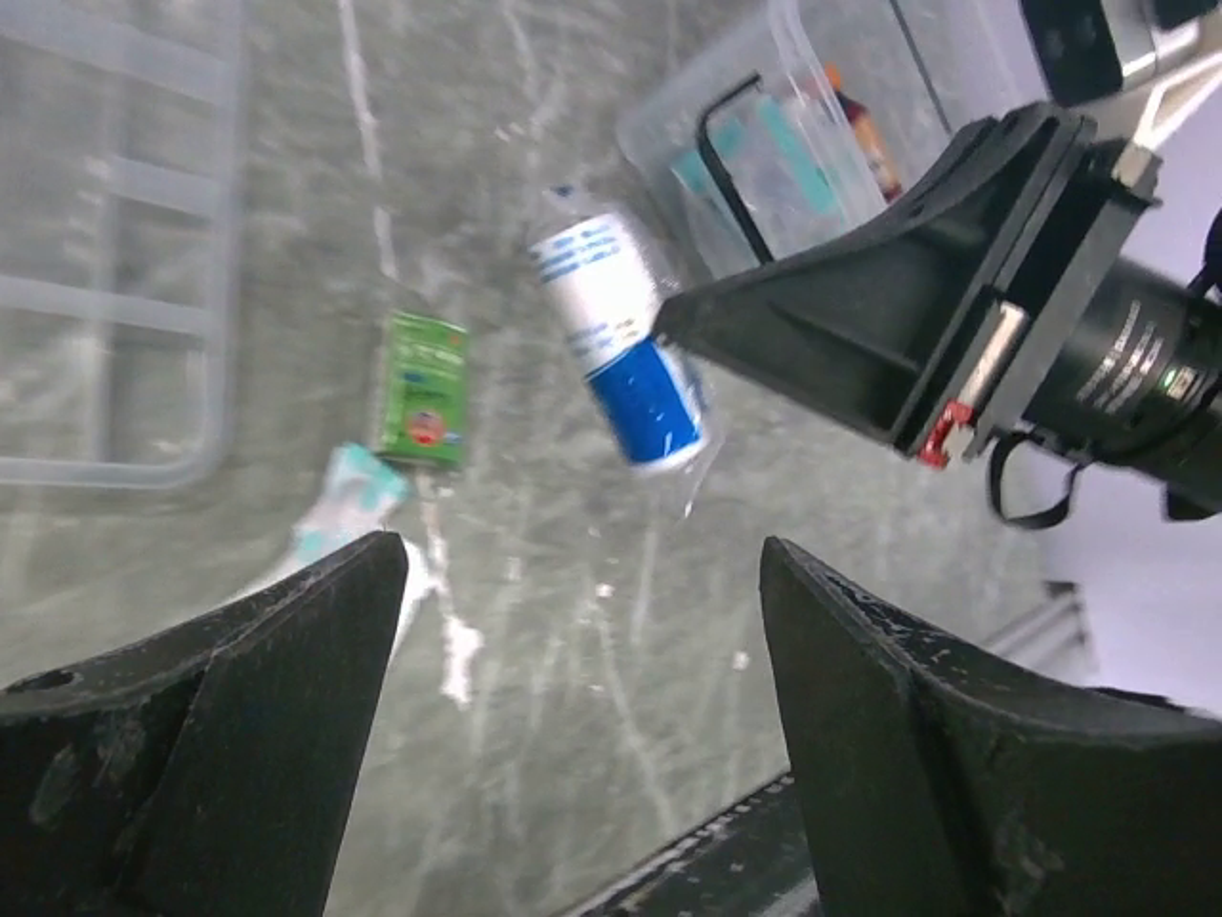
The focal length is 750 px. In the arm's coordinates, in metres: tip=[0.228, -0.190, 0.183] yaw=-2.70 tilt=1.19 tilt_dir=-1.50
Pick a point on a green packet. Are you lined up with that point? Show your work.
Green packet: at (422, 386)
Going straight down, the gripper lands at: (308, 575)
Gap right in the image: about 0.031 m
Gap up in the image: about 0.074 m
Image right, in the arm's axes = (cos(yaw), sin(yaw)) = (cos(-2.70), sin(-2.70)) = (-0.904, -0.427)
Image up, in the arm's axes = (-sin(yaw), cos(yaw)) = (0.427, -0.904)
Move = gap right * image right + gap up * image up = 0.031 * (-0.904, -0.427) + 0.074 * (0.427, -0.904) = (0.004, -0.080) m
Target = tip + move = (0.228, -0.190) + (0.004, -0.080) = (0.232, -0.270) m
Length of the move = sqrt(0.004^2 + (-0.080)^2) = 0.080 m
Lined up (within 0.02 m)? 0.080 >= 0.02, so no
